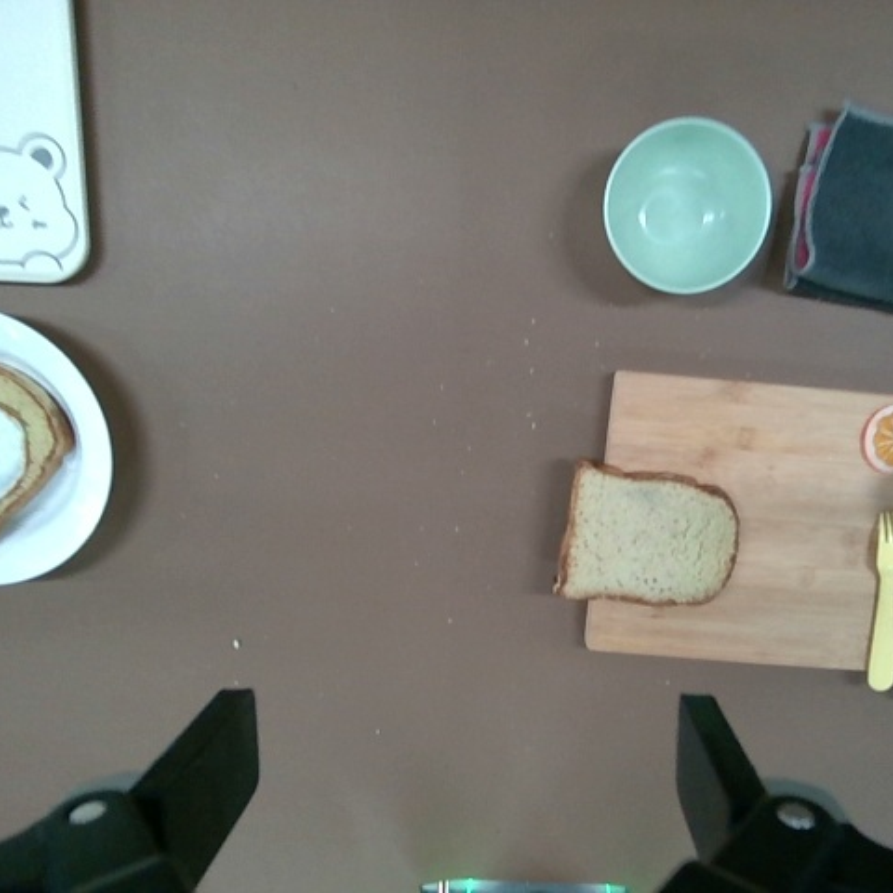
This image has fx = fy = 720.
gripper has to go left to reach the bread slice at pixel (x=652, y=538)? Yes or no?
No.
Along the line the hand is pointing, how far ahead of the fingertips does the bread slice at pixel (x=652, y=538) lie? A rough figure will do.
41 centimeters.
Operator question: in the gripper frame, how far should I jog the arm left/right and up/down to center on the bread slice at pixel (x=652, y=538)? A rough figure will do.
Right by 12 centimeters and down by 6 centimeters.
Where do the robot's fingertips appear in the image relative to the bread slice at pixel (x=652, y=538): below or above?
Below.
